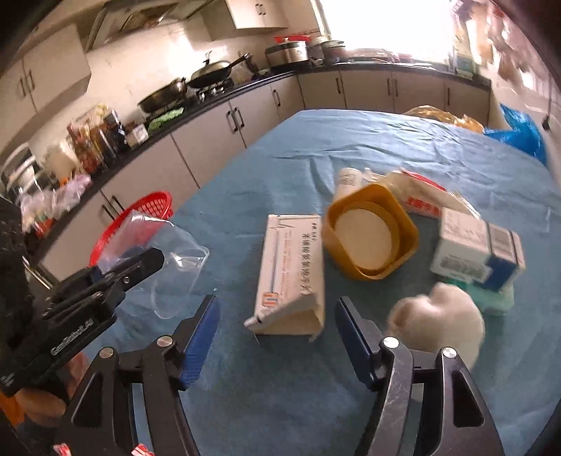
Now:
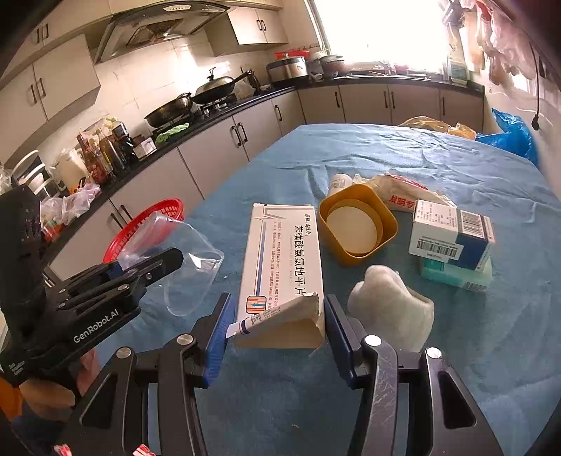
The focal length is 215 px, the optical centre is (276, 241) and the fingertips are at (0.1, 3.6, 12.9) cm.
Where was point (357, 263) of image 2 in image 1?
[370, 280]
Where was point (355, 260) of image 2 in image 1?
[368, 279]
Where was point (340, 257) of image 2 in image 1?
[350, 274]
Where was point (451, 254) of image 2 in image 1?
[476, 276]
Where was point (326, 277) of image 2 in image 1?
[332, 289]
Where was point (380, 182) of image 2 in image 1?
[396, 180]
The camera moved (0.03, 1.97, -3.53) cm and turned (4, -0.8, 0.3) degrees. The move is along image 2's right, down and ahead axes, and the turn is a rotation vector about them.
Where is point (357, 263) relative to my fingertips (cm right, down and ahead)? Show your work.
Same point in image 1: (370, 280)
Lens distortion: small
With the camera's turn undone = (370, 280) rotated by (-4, 0.8, -0.3) degrees = (375, 296)
Disparity in y = 296 − 263 = 33 px
Pixels from centre = 296 − 241 = 55 px
Depth = (focal length × move down − pixels from centre × move ahead) / disparity = (215 × 1.97 − 55 × (-3.53)) / 33 = (423.55 − (-194.15)) / 33 = 617.7 / 33 = 18.7 cm
Right of the camera ≈ 7.4 cm
Down from the camera ≈ 2.0 cm
From the fingertips = (right, down, depth) − fingertips = (7.4, 2.0, 18.7) − (0.1, 3.6, 12.9) = (7.3, -1.6, 5.8) cm
Between the fingers? no
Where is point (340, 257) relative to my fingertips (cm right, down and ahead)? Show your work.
Same point in image 1: (350, 274)
Lens distortion: small
With the camera's turn undone = (350, 274) rotated by (-4, 0.8, -0.3) degrees = (355, 289)
Disparity in y = 289 − 257 = 32 px
Pixels from centre = 289 − 241 = 48 px
Depth = (focal length × move down − pixels from centre × move ahead) / disparity = (215 × 1.97 − 48 × (-3.53)) / 32 = (423.55 − (-169.44)) / 32 = 592.99 / 32 = 18.5 cm
Right of the camera ≈ 5.7 cm
Down from the camera ≈ 1.4 cm
From the fingertips = (right, down, depth) − fingertips = (5.7, 1.4, 18.5) − (0.1, 3.6, 12.9) = (5.6, -2.2, 5.6) cm
Between the fingers? no
